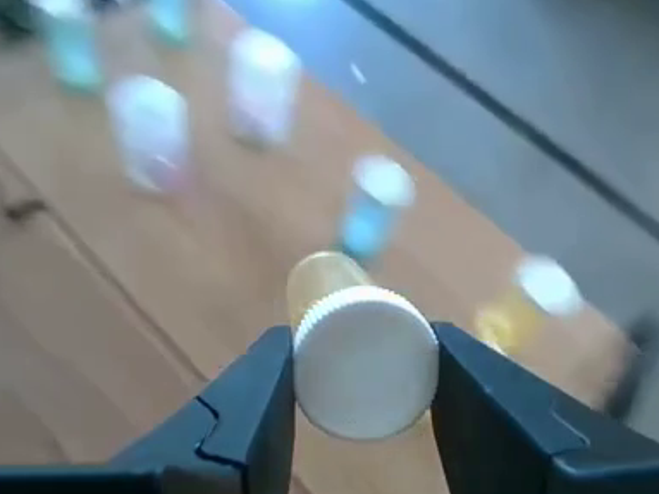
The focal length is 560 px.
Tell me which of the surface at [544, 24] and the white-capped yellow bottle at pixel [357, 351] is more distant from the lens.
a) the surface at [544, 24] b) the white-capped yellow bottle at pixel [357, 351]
a

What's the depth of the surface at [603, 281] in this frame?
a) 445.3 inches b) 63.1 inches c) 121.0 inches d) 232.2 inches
b

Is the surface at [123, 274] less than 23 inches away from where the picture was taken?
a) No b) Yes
b

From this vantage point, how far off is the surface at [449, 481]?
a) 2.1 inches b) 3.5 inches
b

